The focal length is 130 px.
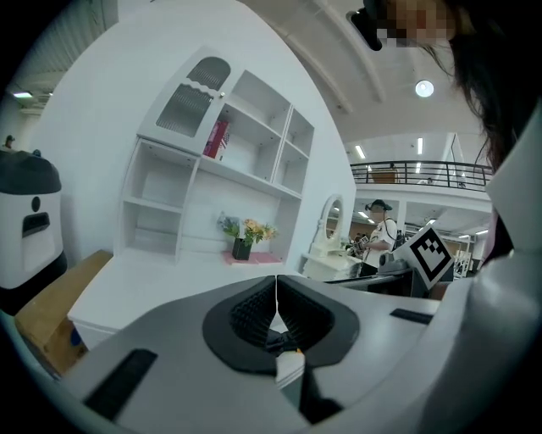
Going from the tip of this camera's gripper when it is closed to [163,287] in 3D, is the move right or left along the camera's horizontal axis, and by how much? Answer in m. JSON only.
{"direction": "left", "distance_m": 0.376}

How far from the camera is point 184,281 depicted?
1.301ft

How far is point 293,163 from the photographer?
1.041 metres

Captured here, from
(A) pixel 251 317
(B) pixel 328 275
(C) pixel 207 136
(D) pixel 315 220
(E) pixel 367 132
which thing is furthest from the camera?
(E) pixel 367 132

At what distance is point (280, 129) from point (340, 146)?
1.528 metres

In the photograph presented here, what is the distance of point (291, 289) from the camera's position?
85mm

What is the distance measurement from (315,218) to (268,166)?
3.162 ft

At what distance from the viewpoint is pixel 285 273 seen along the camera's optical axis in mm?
780

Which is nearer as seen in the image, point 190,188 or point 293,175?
point 190,188

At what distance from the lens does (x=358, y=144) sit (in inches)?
186.95

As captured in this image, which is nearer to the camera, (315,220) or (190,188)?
(190,188)

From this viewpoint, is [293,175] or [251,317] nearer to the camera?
[251,317]

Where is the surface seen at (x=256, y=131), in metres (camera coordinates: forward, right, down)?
(0.728, -0.110, -0.534)

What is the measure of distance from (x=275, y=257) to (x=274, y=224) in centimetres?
27.8

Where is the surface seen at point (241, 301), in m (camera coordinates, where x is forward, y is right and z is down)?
(0.067, -0.019, 0.052)

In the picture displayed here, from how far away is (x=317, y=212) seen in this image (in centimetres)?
151.6

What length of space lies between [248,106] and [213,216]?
2.874 ft

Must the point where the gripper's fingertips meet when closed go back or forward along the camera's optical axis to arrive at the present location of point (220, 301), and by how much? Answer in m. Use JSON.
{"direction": "back", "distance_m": 0.045}

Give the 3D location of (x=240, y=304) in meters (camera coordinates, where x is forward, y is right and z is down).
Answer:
(0.066, -0.019, 0.053)

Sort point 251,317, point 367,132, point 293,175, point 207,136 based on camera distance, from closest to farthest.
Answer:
1. point 251,317
2. point 207,136
3. point 293,175
4. point 367,132

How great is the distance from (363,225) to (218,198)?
673.9 cm

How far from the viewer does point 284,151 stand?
904 mm

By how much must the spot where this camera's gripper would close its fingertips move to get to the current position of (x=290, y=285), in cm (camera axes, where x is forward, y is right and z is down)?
(-2.2, 0.5, -0.1)

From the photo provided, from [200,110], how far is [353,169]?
5650mm

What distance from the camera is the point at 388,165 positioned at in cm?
368.7

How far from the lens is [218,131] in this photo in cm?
58.2

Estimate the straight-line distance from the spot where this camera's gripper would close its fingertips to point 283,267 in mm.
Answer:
842
